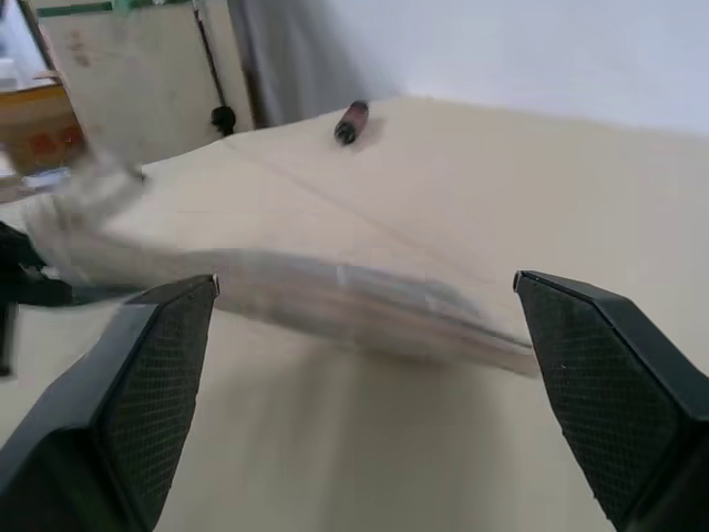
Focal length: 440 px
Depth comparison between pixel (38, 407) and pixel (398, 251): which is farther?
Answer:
pixel (398, 251)
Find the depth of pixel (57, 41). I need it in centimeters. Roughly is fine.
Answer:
88
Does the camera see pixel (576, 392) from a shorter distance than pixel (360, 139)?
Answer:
Yes
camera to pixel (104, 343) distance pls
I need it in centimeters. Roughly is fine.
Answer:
7
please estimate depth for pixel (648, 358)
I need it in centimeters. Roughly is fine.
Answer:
6
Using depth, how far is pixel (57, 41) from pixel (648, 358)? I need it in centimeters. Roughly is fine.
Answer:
114
